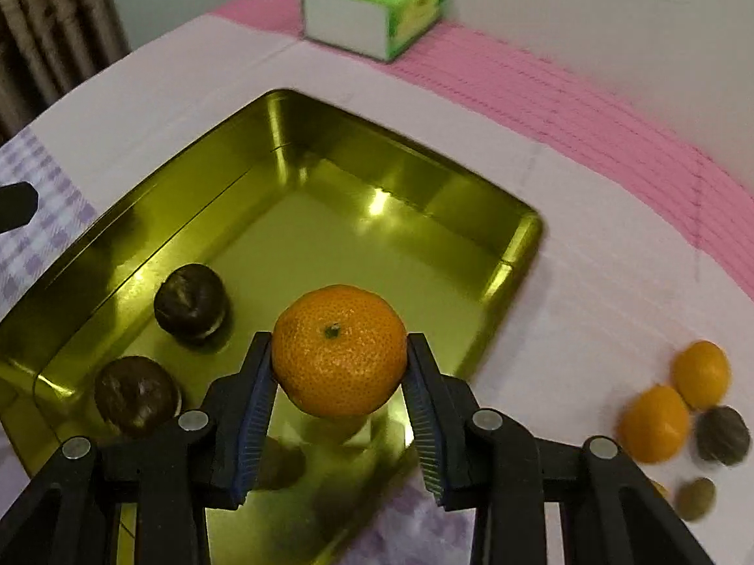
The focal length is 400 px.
Of the gold tin tray and the green tissue box, the lower depth value goes to the gold tin tray.
Width-wise, the orange mandarin comes in at 36 mm.
The camera is separated from the orange mandarin by 98 mm.
